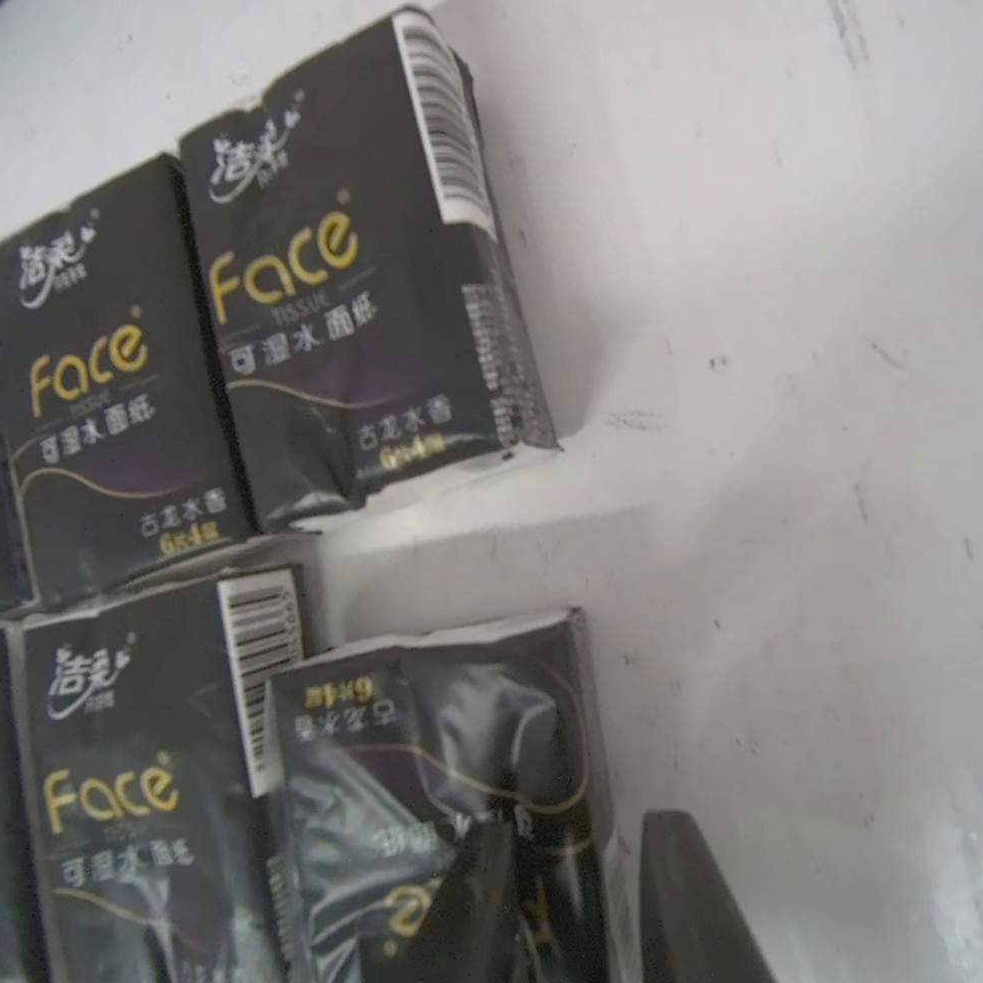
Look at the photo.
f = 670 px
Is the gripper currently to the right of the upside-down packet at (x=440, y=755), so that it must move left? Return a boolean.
true

